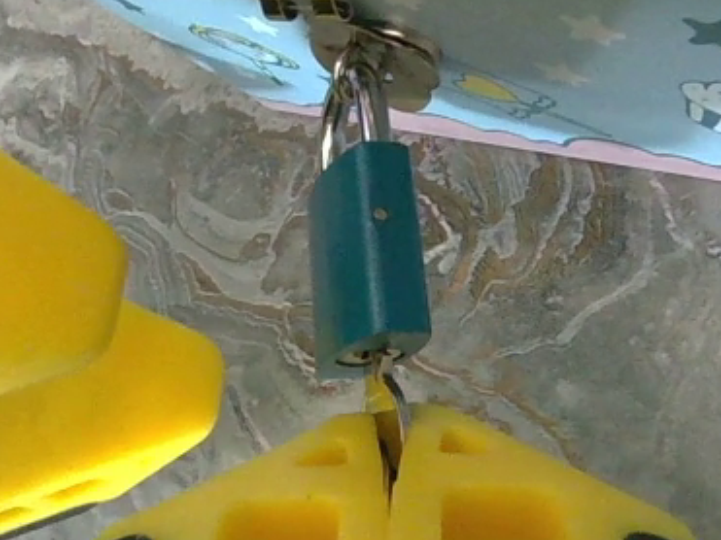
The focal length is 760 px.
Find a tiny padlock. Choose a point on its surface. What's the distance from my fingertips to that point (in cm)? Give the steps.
Where the fingertips would meet: pixel (388, 453), depth ≈ 9.3 cm
Tiny padlock: pixel (370, 290), depth ≈ 8.6 cm
Forward = object depth - fingertip depth = 8.6 - 9.3 = -0.7 cm
Right of the fingertips ≈ -0.2 cm
Down from the fingertips ≈ -2.1 cm
Total distance = √(forward² + right² + down²) = √((-0.7)² + (-0.2)² + (-2.1)²) = 2.2 cm
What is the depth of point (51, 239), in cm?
7.7
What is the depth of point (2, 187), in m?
0.074
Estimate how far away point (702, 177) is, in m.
0.117
